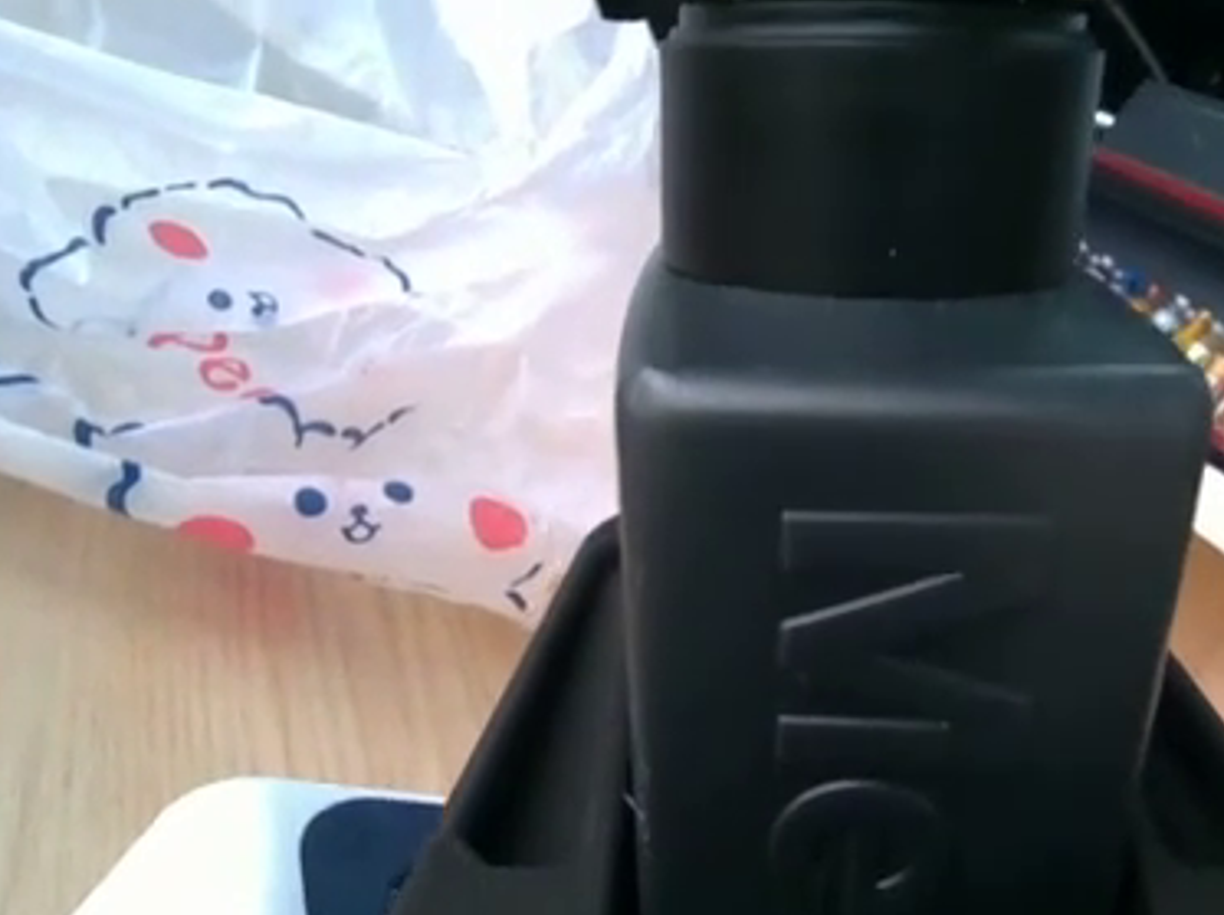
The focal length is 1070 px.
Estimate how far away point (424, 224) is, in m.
0.224
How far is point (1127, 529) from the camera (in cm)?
6.4
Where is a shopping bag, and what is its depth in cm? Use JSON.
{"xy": [201, 247], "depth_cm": 21.8}
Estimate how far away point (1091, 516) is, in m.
0.063
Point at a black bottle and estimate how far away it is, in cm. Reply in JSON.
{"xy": [913, 434], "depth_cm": 6.2}
